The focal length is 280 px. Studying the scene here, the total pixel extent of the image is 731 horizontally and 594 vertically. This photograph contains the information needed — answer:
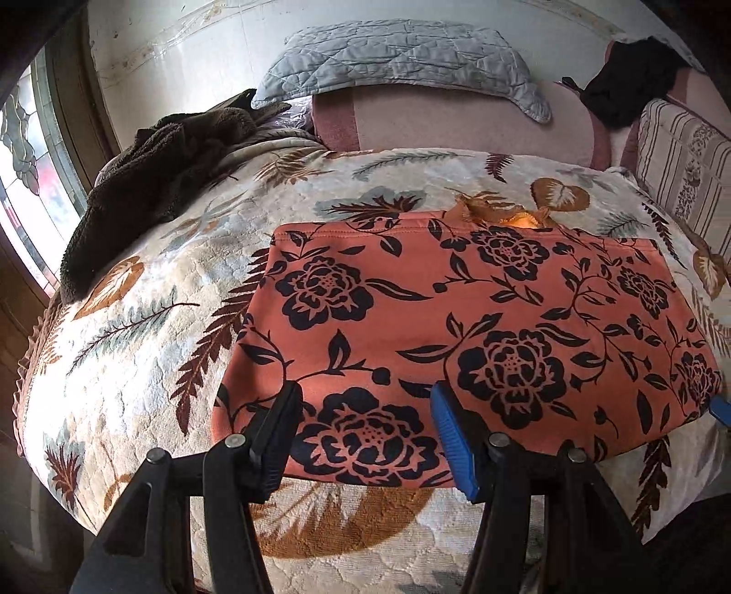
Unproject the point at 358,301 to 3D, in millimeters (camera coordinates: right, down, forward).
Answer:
(-4, -9, 207)

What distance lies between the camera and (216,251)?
11.08 inches

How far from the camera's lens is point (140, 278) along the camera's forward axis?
293 mm

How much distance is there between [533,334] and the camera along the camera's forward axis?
0.576ft

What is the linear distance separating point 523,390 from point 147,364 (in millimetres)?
306

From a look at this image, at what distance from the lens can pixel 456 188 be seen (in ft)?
1.187

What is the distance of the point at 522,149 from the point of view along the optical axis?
0.489m

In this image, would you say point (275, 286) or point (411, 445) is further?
point (275, 286)

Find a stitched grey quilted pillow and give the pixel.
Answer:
(393, 60)

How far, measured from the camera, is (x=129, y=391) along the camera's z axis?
0.185 m

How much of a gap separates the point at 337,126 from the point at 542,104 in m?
0.470

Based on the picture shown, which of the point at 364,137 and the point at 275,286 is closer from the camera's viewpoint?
the point at 275,286

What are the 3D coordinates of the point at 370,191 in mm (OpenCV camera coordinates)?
(9, -173, 370)

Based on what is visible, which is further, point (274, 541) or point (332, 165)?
point (332, 165)

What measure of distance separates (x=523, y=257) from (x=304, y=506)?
266mm

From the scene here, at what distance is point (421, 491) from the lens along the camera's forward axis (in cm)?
13.8

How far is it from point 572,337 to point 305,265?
22.7cm

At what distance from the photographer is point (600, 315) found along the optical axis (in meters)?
0.178
